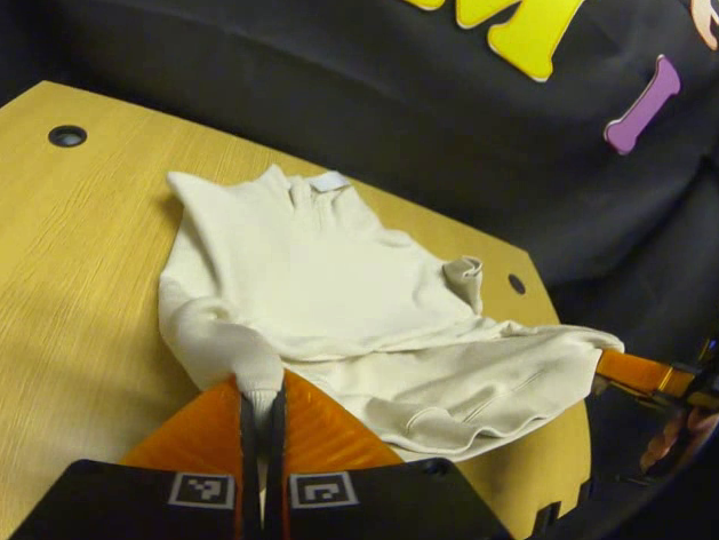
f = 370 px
**Checking: how far is the point at (246, 25) from my camera right now? I need it in millimetres. Format: JSON**
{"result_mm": 389}

**How far into the scene is the point at (297, 145), counting from the camera? I need it in millimetres. Format: JSON**
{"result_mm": 584}

**The point at (29, 206) — depth? I need it in millimetres. Format: JSON**
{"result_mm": 310}

**What's the depth of the point at (386, 87) in this frame? I need it in millimetres. Format: JSON**
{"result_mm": 509}

